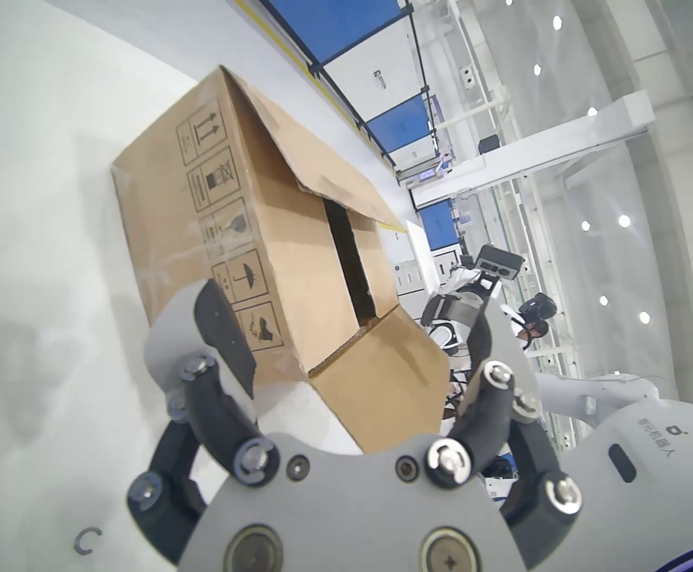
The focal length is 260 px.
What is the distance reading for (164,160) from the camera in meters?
0.211

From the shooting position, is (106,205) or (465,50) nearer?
(106,205)

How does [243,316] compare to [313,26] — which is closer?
[243,316]

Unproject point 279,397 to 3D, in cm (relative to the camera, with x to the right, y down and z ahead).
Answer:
(-10.8, 16.2, 37.1)

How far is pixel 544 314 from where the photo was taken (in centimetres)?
186.5

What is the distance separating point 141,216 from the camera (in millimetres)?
231

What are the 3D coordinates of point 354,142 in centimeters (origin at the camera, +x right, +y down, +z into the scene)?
(1.3, -196.3, 352.0)

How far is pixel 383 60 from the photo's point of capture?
2.681 metres

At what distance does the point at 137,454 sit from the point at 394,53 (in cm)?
358.6

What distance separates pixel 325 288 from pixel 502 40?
6.737 metres

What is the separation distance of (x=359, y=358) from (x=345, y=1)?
295.3cm

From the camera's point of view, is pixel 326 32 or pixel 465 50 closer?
pixel 326 32

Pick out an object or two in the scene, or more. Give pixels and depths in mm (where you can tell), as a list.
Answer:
- cardboard box (259,227): 182 mm
- white table (56,161)
- small C-shaped ring (87,539)

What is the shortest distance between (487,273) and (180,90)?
1.746 ft

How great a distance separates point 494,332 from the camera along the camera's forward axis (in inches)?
3.97

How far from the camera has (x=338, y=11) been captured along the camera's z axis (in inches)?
80.35

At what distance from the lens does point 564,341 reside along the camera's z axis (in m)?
5.497

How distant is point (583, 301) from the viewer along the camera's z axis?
5.270 m
